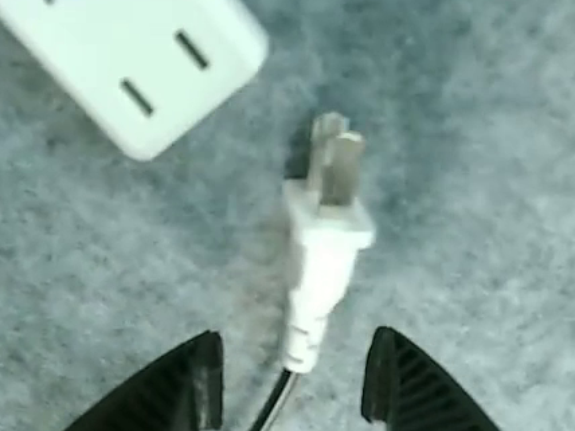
Prompt: depth from camera for the surface at (93, 134)
Tell me briefly.
Response: Approximately 11.9 centimetres.

Prompt: Give me the depth of the surface at (45, 106). Tell me briefly.
Response: 11.7 centimetres or so.

Prompt: What's the depth to the surface at (78, 380)? Answer in a sentence.
Response: The depth is 14.2 centimetres.

